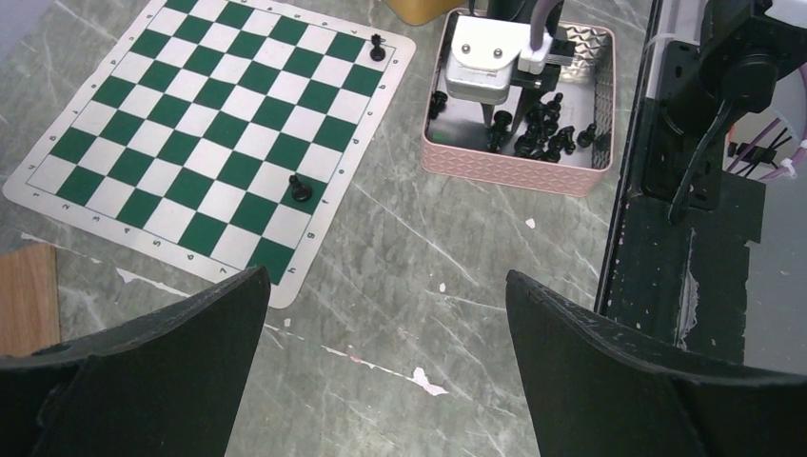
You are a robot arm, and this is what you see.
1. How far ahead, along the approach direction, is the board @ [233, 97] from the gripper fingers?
Around 31.8 cm
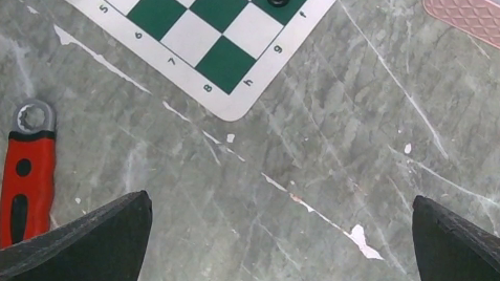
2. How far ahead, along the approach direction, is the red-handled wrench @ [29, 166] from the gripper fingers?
Around 12.6 cm
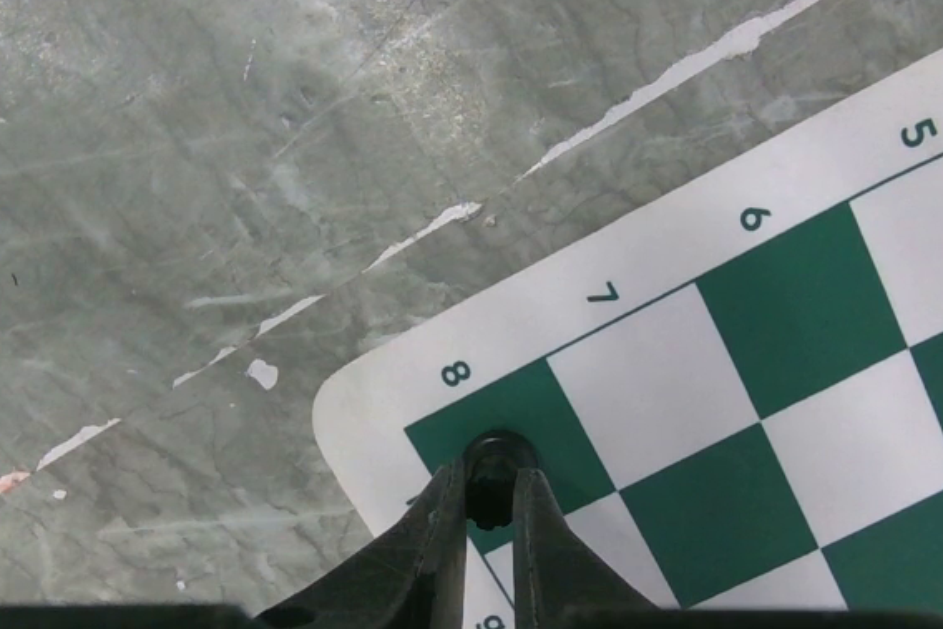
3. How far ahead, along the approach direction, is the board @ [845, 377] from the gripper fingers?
Around 2.7 cm
